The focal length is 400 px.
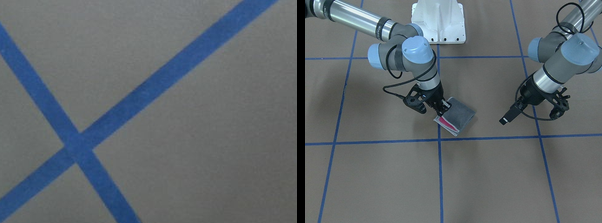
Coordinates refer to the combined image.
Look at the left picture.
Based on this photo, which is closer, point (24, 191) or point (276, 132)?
point (276, 132)

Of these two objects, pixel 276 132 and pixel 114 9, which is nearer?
pixel 276 132

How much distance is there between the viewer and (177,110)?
183 mm

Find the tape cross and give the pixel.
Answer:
[76, 146]

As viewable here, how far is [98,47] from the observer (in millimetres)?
195

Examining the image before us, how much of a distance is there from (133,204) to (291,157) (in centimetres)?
7.2

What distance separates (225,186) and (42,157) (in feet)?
0.294

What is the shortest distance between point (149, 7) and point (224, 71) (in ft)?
0.153

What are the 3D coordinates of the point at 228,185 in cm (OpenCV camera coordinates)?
(3.5, 3.2, 17.5)

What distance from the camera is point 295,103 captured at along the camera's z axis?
0.172 meters

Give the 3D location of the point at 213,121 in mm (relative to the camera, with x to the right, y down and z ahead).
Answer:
(29, 5, 179)

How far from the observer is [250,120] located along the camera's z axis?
0.576 ft

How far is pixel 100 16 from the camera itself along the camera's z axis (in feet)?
0.643

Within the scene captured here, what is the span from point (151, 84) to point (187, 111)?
2.1 centimetres

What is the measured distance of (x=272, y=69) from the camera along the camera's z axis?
0.176 meters

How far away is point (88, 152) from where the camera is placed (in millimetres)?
191

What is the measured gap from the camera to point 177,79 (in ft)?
0.606
